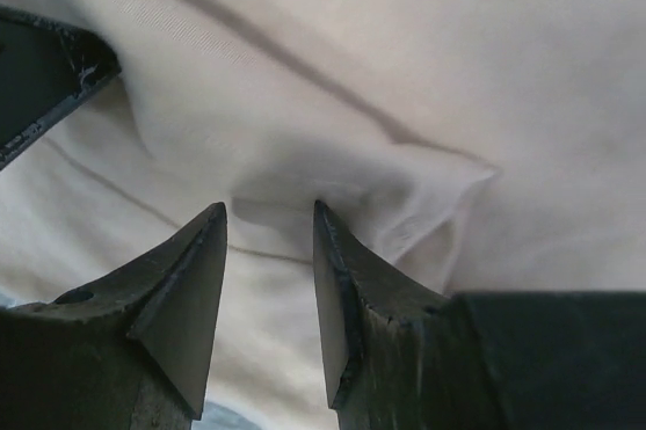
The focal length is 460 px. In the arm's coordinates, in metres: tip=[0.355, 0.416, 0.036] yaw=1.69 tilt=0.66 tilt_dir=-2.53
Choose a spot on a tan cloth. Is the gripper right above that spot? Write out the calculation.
Tan cloth: at (319, 38)
Where the gripper would land: (285, 198)
Error right in the picture ≈ 0.012 m
Error up in the picture ≈ 0.055 m
Picture right, in the arm's axes = (cos(yaw), sin(yaw)) = (cos(1.69), sin(1.69)) = (-0.119, 0.993)
Picture up, in the arm's axes = (-sin(yaw), cos(yaw)) = (-0.993, -0.119)
Move = error right × picture right + error up × picture up = 0.012 × (-0.119, 0.993) + 0.055 × (-0.993, -0.119) = (-0.056, 0.005) m
Goal = tip + move = (0.355, 0.416) + (-0.056, 0.005) = (0.299, 0.421) m
Distance to move = √((-0.056)² + 0.005²) = 0.056 m
Lined up (within 0.02 m)? 0.056 ≥ 0.02, so no
